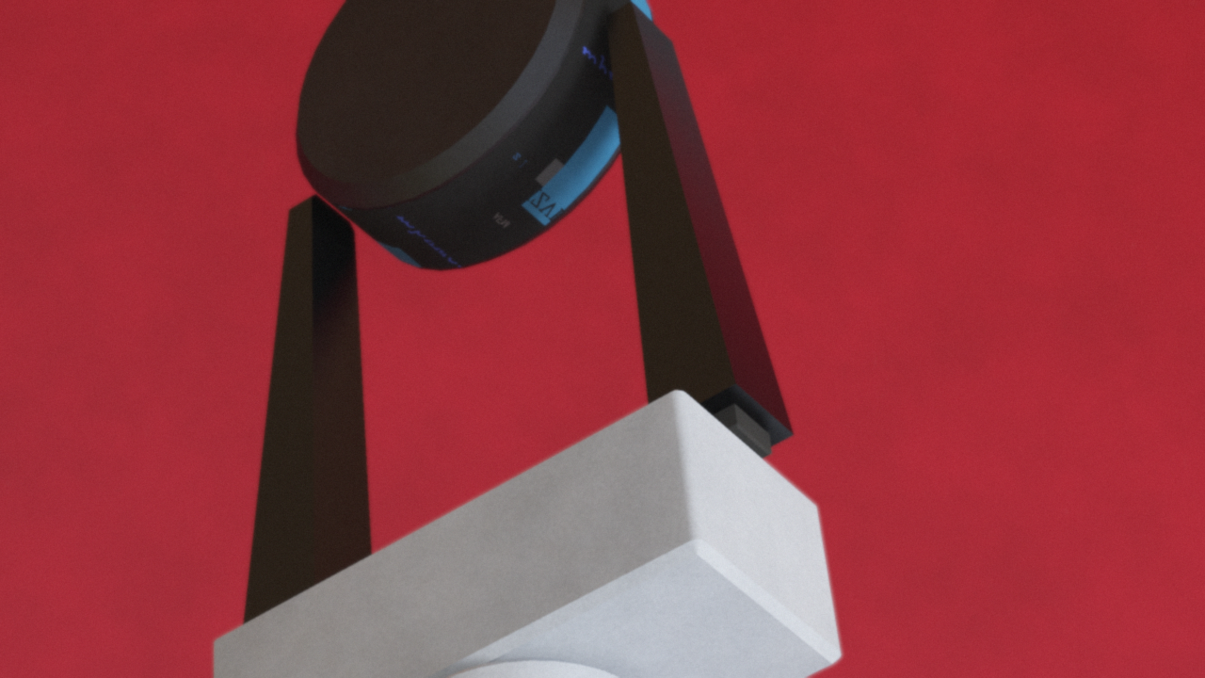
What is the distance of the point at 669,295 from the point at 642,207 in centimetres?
2.8

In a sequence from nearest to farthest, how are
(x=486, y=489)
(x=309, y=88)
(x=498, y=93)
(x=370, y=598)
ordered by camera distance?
(x=370, y=598) < (x=498, y=93) < (x=309, y=88) < (x=486, y=489)

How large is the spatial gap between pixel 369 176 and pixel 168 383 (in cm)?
77.1

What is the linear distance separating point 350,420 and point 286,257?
4.8 cm

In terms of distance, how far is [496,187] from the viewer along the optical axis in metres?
0.677

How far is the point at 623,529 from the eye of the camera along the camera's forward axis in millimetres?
564

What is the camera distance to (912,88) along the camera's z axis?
1.570 meters

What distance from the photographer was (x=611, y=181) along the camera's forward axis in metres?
1.522

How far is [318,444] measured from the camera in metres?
0.662

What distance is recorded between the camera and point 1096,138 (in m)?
1.570

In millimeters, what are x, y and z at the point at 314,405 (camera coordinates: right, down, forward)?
(-63, 14, 669)

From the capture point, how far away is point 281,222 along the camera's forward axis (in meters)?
1.488

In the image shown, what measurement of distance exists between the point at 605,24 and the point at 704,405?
125 millimetres

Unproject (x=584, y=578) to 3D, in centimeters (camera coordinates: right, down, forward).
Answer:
(-0.3, 4.4, 56.4)

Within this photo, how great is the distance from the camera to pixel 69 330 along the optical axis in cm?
144.6

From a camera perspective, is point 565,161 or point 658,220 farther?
point 565,161

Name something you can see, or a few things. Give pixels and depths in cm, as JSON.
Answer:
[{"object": "can", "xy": [459, 121], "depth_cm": 67.5}]

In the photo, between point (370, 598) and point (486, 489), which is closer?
point (370, 598)
